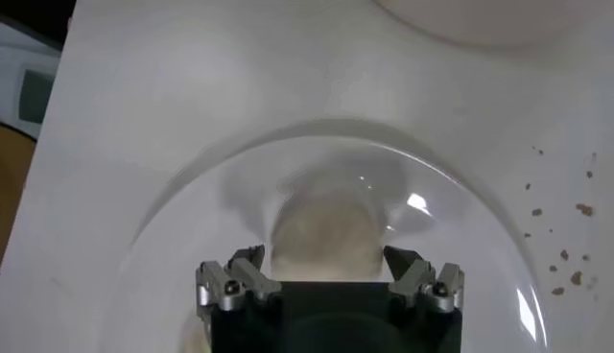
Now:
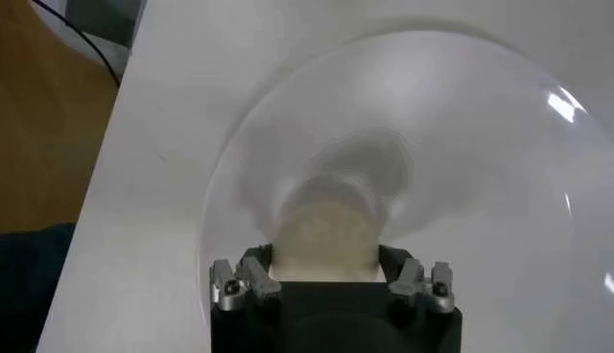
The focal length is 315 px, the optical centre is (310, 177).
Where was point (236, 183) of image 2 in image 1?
[136, 303]
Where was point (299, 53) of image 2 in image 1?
[192, 162]
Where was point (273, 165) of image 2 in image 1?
[174, 278]
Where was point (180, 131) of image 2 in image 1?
[79, 254]
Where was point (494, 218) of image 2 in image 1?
hidden
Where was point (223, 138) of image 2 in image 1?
[123, 255]
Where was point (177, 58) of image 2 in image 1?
[72, 181]
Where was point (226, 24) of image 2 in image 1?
[119, 143]
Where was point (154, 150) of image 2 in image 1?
[53, 276]
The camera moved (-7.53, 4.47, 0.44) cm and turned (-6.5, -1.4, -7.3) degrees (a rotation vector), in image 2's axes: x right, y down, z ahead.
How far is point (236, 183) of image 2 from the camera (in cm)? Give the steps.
In image 1: (136, 303)
Lens distortion: small
Without the rotation = (136, 303) rotated by (6.5, 1.4, 7.3) degrees = (140, 241)
Shift in x = 140 - 236 = -96 px
Pixels from centre = 140 - 310 = -170 px
Depth = (focal length * move right - pixels from centre * move ahead) / shift = (315 * (-7.53) - (-170) * 0.44) / (-96) = (-2371.95 - (-74.8)) / (-96) = -2297.15 / (-96) = 23.9 cm
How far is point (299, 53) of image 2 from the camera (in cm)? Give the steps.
In image 1: (192, 162)
Lens distortion: small
Without the rotation = (192, 162) rotated by (6.5, 1.4, 7.3) degrees = (204, 112)
Shift in x = 204 - 299 = -95 px
Pixels from centre = 204 - 310 = -106 px
Depth = (focal length * move right - pixels from centre * move ahead) / shift = (315 * (-7.53) - (-106) * 0.44) / (-95) = (-2371.95 - (-46.64)) / (-95) = -2325.31 / (-95) = 24.5 cm
